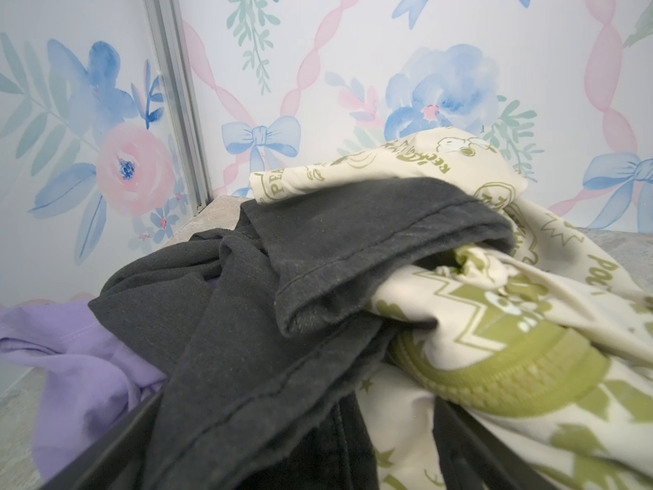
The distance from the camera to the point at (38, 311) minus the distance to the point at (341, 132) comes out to -23.7 centimeters.
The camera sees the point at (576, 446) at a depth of 7.0 centimeters.
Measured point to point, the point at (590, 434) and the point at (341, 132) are 43.7 centimeters apart.
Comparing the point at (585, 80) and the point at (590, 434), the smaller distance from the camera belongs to the point at (590, 434).
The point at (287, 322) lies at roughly 8.8 centimeters from the camera.
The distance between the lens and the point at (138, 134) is 37.0 centimeters.
